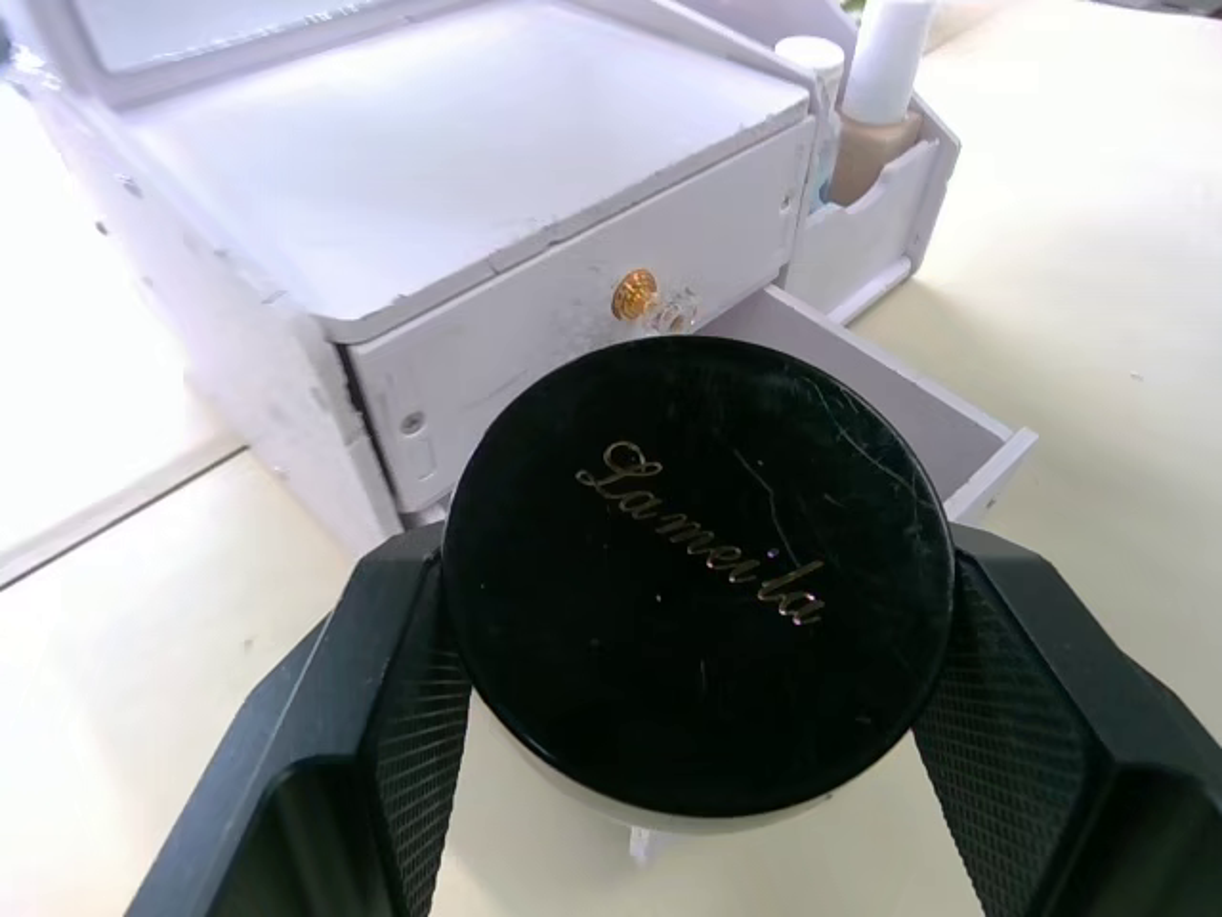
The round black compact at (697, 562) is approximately 5 cm in width.
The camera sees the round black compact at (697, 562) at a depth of 8 cm.
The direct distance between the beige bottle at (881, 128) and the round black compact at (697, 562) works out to 26 cm.
